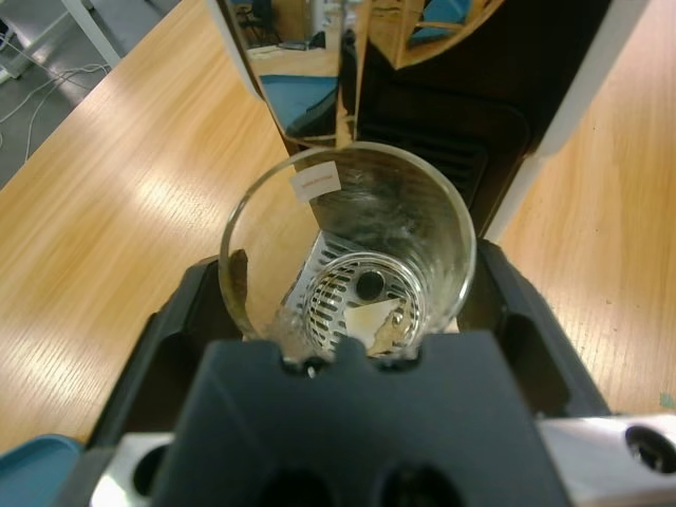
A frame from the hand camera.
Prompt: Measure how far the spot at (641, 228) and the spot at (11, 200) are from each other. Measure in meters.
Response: 0.494 m

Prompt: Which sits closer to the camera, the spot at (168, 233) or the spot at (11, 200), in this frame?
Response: the spot at (168, 233)

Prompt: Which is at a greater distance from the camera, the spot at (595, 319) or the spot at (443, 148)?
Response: the spot at (595, 319)

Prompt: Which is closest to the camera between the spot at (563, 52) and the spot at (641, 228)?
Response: the spot at (563, 52)

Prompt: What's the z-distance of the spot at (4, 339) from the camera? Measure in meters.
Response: 0.218 m

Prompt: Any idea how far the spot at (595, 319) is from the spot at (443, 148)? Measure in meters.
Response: 0.148 m

